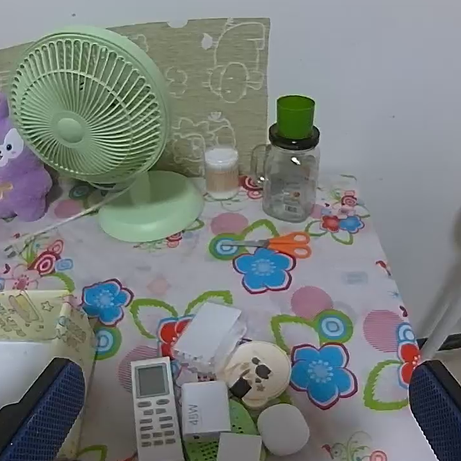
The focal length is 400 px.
(1) If you slide a sheet of paper up over the printed photo from its bottom edge, which of the cream round disc @ (262, 370) or the white square block @ (239, 458) gets hidden first?
[A] the white square block
[B] the cream round disc
Solution: [A]
(2) If the image were rotated a full 360 degrees, which side would the white remote be on, right or left?
[A] right
[B] left
Solution: [B]
(3) If a cloth were dragged sideways across the view toward the right, which would be the final one it met, the white remote or the white square block @ (239, 458)?
[A] the white remote
[B] the white square block
Solution: [B]
(4) If a detector's box for the white ball landed squarely on the green perforated disc @ (207, 453), is the box displaced to the left or right of where it belongs?
[A] left
[B] right
Solution: [A]
